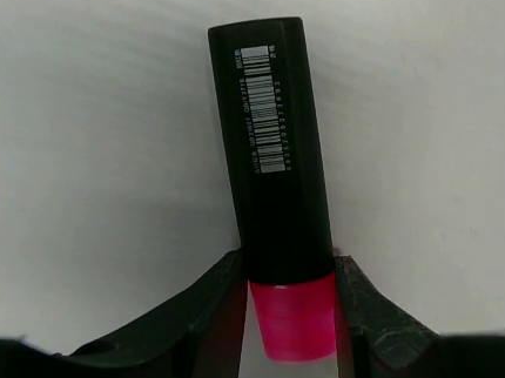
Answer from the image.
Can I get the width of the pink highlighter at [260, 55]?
1.0 inches.

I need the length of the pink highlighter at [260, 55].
4.0 inches.

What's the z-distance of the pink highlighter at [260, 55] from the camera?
4.5 inches.

